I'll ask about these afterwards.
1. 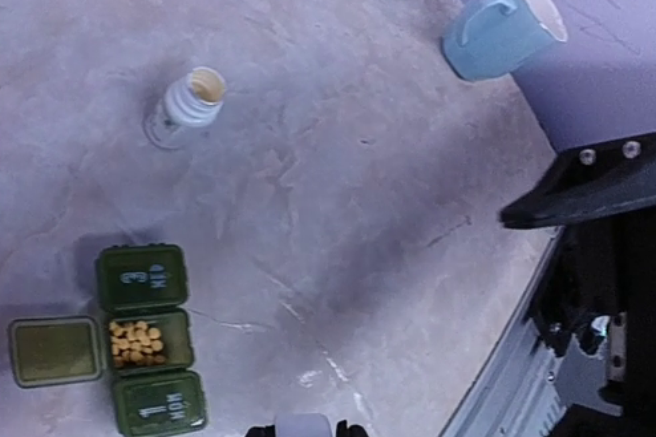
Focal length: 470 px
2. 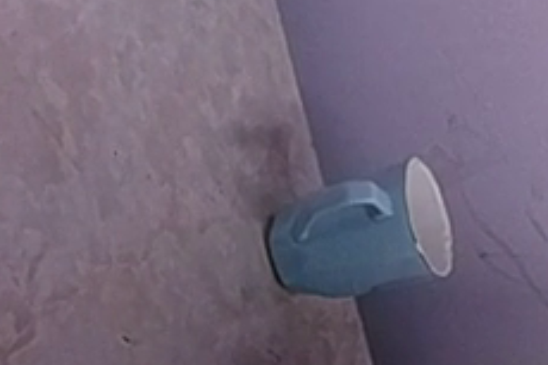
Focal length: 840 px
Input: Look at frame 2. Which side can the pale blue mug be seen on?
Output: right
